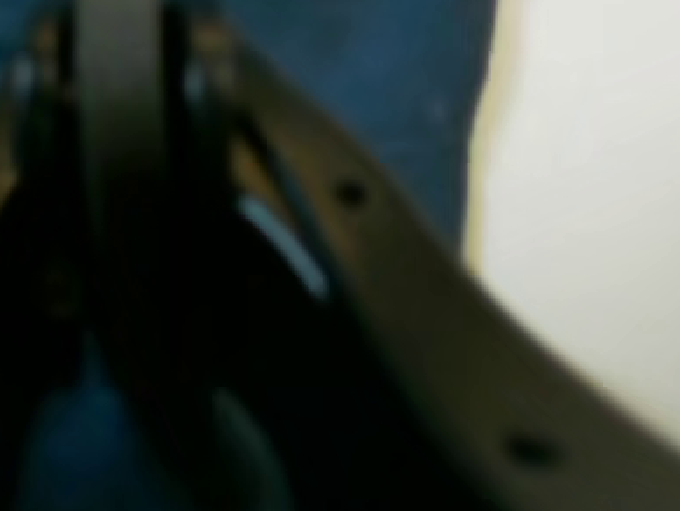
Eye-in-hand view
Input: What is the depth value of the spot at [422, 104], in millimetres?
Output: Around 177 millimetres.
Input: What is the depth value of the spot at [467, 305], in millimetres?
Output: Around 73 millimetres.
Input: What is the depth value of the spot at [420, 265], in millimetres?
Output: Around 76 millimetres.
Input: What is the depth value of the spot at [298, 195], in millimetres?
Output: Around 83 millimetres.
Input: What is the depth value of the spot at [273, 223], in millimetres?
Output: Around 84 millimetres.
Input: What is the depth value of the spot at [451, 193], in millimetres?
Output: Around 182 millimetres.
